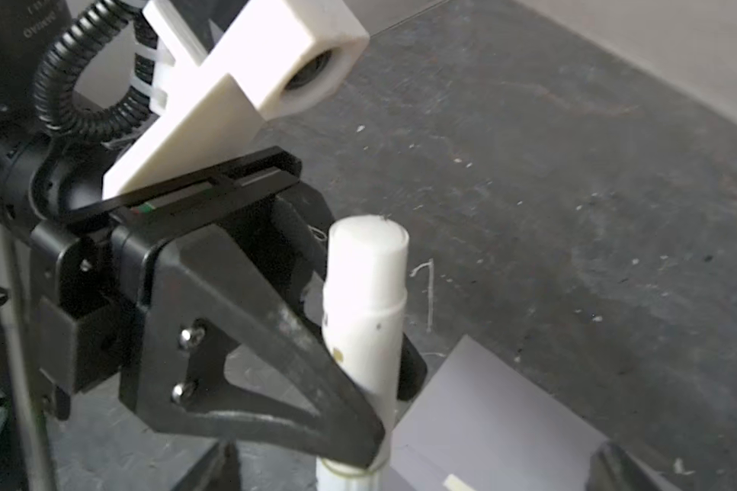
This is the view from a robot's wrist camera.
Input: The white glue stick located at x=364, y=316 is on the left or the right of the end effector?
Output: My answer: left.
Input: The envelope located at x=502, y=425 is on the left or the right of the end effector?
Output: My answer: right.
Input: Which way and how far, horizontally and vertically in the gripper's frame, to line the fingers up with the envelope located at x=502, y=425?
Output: Go 0.067 m to the right and 0.245 m down.
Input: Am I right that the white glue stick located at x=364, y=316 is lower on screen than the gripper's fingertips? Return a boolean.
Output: False.
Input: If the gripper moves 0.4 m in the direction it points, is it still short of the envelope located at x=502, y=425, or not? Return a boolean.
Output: false
